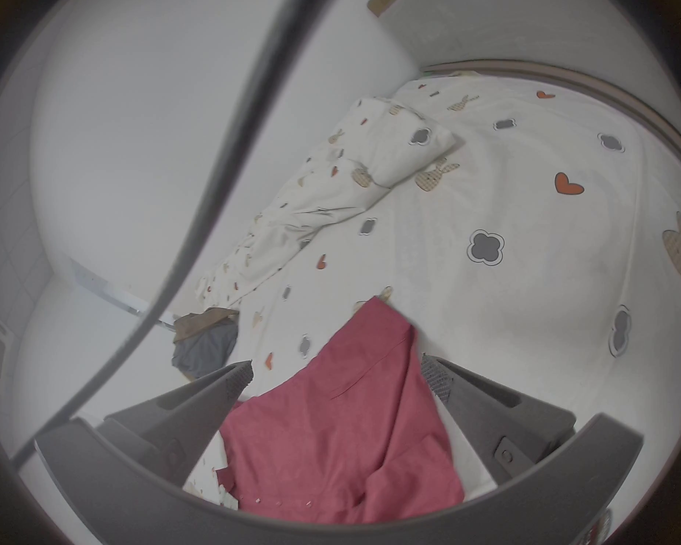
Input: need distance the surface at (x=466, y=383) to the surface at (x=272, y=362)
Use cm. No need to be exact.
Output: 45 centimetres
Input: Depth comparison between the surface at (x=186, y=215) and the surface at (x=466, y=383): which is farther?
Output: the surface at (x=186, y=215)
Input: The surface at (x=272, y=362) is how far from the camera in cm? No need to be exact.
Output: 41 centimetres
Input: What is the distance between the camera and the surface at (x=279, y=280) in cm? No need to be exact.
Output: 58 centimetres
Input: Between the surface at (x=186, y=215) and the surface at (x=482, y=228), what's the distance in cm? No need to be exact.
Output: 140 centimetres
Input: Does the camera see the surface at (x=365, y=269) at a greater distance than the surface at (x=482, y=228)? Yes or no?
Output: yes
